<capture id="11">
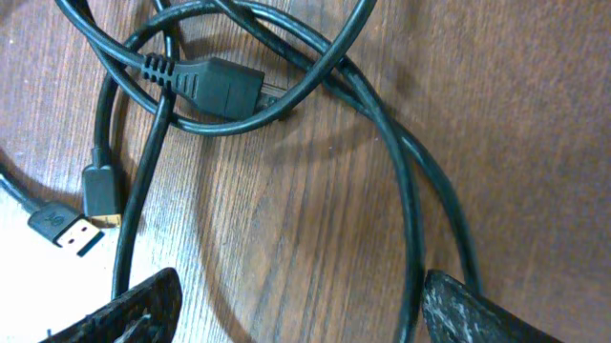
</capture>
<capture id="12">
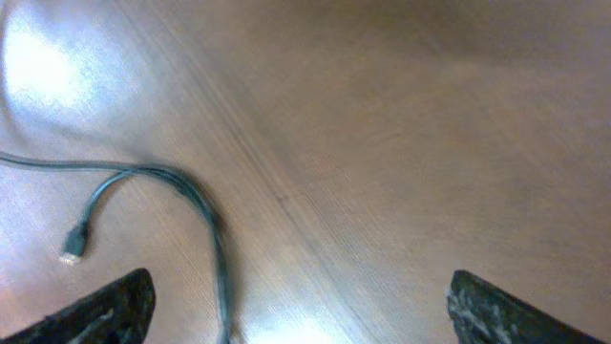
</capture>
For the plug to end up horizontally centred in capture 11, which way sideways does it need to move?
right
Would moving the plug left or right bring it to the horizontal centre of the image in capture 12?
right
